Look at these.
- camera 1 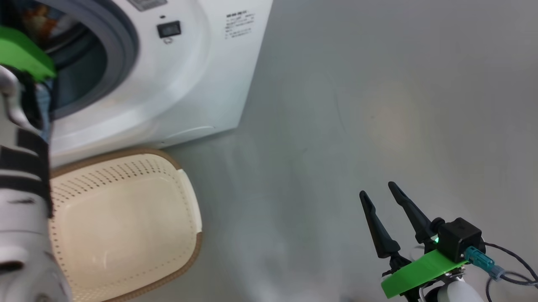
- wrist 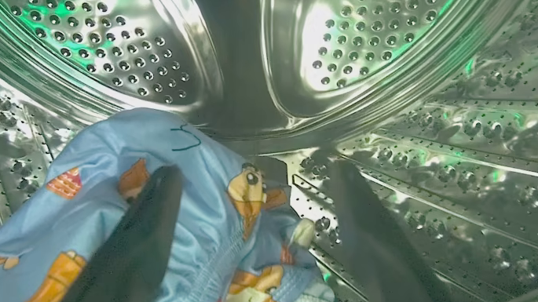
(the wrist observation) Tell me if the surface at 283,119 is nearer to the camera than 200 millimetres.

nope

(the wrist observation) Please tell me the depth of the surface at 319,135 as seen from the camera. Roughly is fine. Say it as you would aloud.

three hundred eighty-three millimetres

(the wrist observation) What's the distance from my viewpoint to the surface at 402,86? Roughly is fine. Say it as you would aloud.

three hundred thirty-three millimetres

